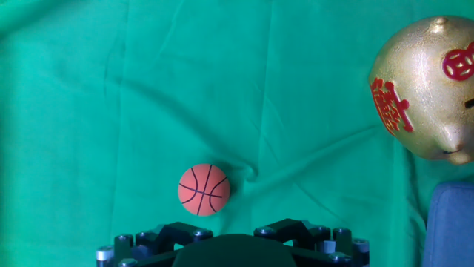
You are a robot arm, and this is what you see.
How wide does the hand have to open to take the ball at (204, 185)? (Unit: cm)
I'd estimate 5.6 cm.
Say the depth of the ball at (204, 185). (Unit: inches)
Looks like 14.3 in.
